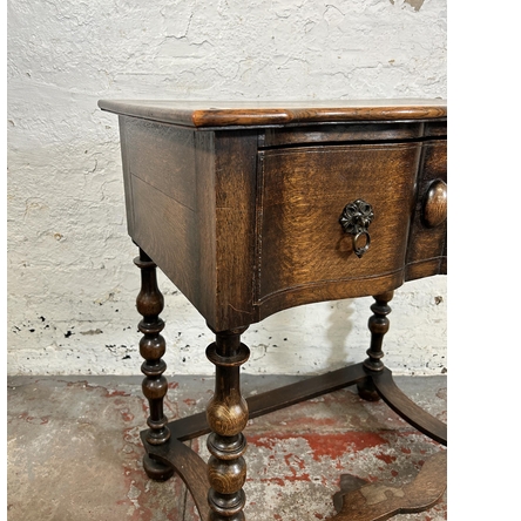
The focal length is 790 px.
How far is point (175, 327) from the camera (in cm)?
218.1
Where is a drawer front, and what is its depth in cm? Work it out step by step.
Position in the image: (317, 225)
Opposite edges: (257, 302), (410, 142)
Size in pixels = √((410 - 257)² + (302 - 142)²) = 221 px
Physical size ≈ 34.0 cm
Distance = focal length × physical size / size in pixels = 790 × 34.0 / 221 = 121.5 cm
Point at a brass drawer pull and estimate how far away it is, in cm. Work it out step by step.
Position in the image: (358, 224)
Opposite edges: (356, 200), (360, 256)
Size in pixels = √((360 - 356)² + (256 - 200)²) = 56 px
Physical size ≈ 8.8 cm
Distance = focal length × physical size / size in pixels = 790 × 8.8 / 56 = 124.1 cm
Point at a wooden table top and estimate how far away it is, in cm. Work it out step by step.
Position in the image: (276, 110)
Opposite edges: (102, 108), (445, 110)
Size in pixels = √((445 - 102)² + (110 - 108)²) = 343 px
Physical size ≈ 49.6 cm
Distance = focal length × physical size / size in pixels = 790 × 49.6 / 343 = 114.2 cm
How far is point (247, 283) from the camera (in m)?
1.169
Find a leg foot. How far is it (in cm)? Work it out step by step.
Position in the image: (153, 364)
Opposite edges: (141, 249), (160, 479)
Size in pixels = √((160 - 141)² + (479 - 249)²) = 231 px
Physical size ≈ 49.7 cm
Distance = focal length × physical size / size in pixels = 790 × 49.7 / 231 = 170.0 cm
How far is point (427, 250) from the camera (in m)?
1.357
